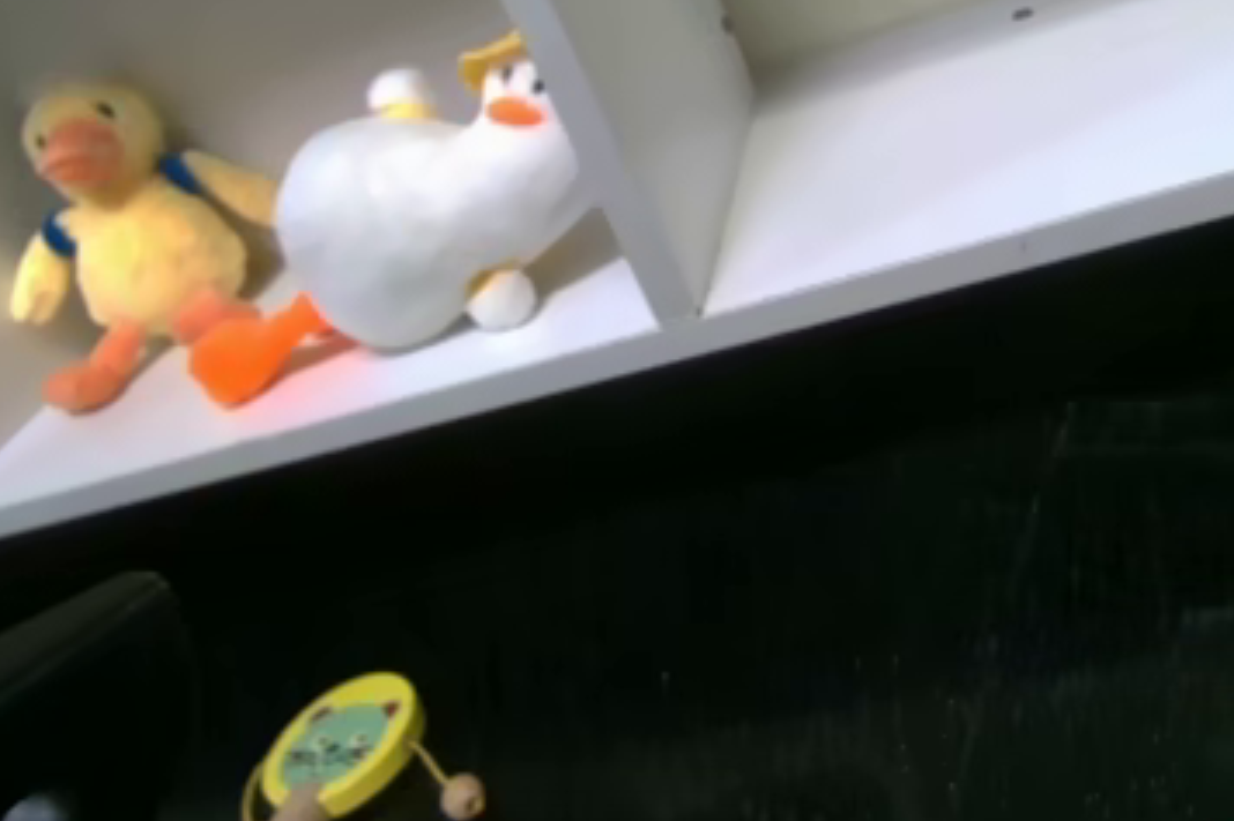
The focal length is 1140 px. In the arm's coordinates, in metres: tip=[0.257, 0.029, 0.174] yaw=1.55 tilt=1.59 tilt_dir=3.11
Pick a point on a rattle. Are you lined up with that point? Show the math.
Rattle: pixel (337, 753)
Where the gripper would land if it went straight down: below the image
Offset right in the image ≈ -0.192 m
Offset up in the image ≈ 0.161 m
Image right, in the arm's axes = (cos(yaw), sin(yaw)) = (cos(1.55), sin(1.55)) = (0.021, 1.000)
Image up, in the arm's axes = (-sin(yaw), cos(yaw)) = (-1.000, 0.021)
Move = offset right * image right + offset up * image up = -0.192 * (0.021, 1.000) + 0.161 * (-1.000, 0.021) = (-0.165, -0.189) m
Goal = tip + move = (0.257, 0.029) + (-0.165, -0.189) = (0.092, -0.160) m
Length of the move = sqrt((-0.165)^2 + (-0.189)^2) = 0.251 m
Lined up (within 0.02 m)? 0.251 >= 0.02, so no
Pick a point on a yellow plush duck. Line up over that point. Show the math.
Yellow plush duck: pixel (123, 247)
Where the gripper would land if it went straight down: below the image
Offset right in the image ≈ -0.276 m
Offset up in the image ≈ 0.326 m
Image right, in the arm's axes = (cos(yaw), sin(yaw)) = (cos(1.55), sin(1.55)) = (0.021, 1.000)
Image up, in the arm's axes = (-sin(yaw), cos(yaw)) = (-1.000, 0.021)
Move = offset right * image right + offset up * image up = -0.276 * (0.021, 1.000) + 0.326 * (-1.000, 0.021) = (-0.332, -0.269) m
Goal = tip + move = (0.257, 0.029) + (-0.332, -0.269) = (-0.075, -0.240) m
Length of the move = sqrt((-0.332)^2 + (-0.269)^2) = 0.427 m
Lined up to begin with (within 0.02 m)? 0.427 >= 0.02, so no
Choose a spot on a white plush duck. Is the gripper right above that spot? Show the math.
White plush duck: pixel (421, 219)
Where the gripper would land if it went straight down: below the image
Offset right in the image ≈ -0.120 m
Offset up in the image ≈ 0.244 m
Image right, in the arm's axes = (cos(yaw), sin(yaw)) = (cos(1.55), sin(1.55)) = (0.021, 1.000)
Image up, in the arm's axes = (-sin(yaw), cos(yaw)) = (-1.000, 0.021)
Move = offset right * image right + offset up * image up = -0.120 * (0.021, 1.000) + 0.244 * (-1.000, 0.021) = (-0.247, -0.115) m
Goal = tip + move = (0.257, 0.029) + (-0.247, -0.115) = (0.010, -0.086) m
Length of the move = sqrt((-0.247)^2 + (-0.115)^2) = 0.272 m
Lined up (within 0.02 m)? 0.272 >= 0.02, so no
